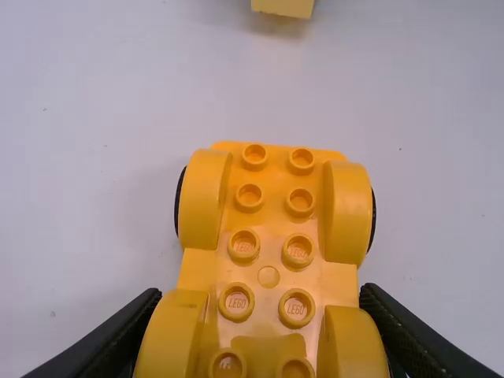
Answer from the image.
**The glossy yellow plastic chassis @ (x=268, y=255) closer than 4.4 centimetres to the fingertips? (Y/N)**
Y

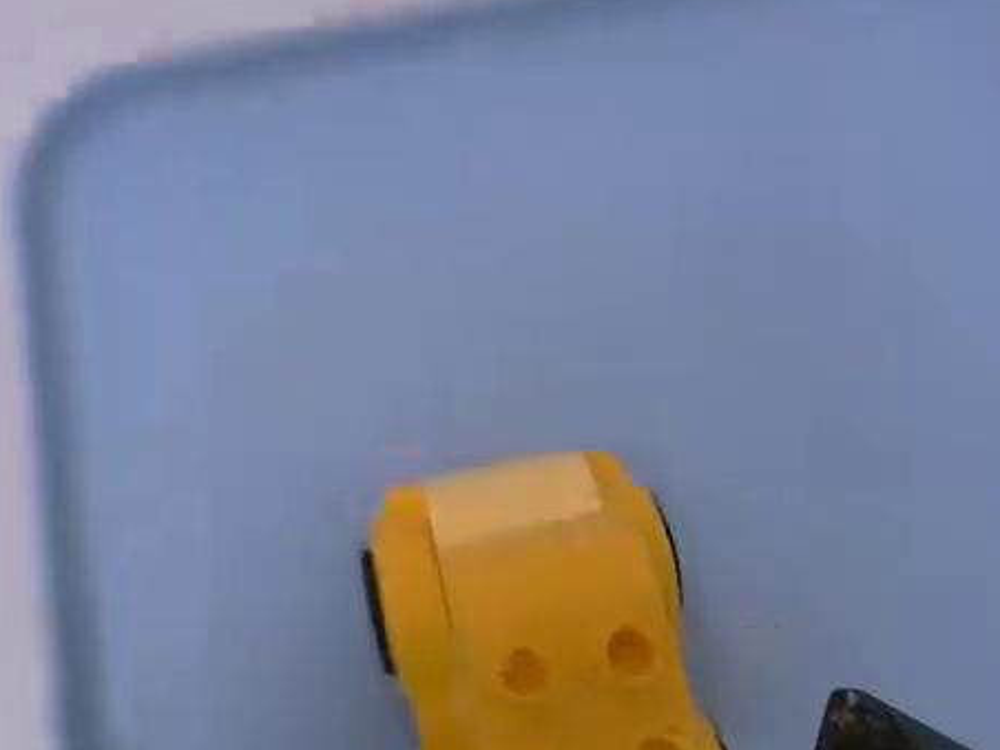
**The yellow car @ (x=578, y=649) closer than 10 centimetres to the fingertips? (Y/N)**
Y

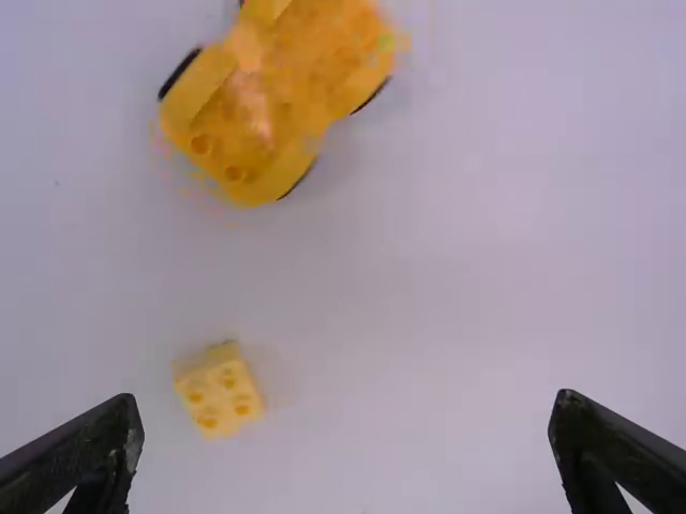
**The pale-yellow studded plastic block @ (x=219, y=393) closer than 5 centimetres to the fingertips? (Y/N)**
N

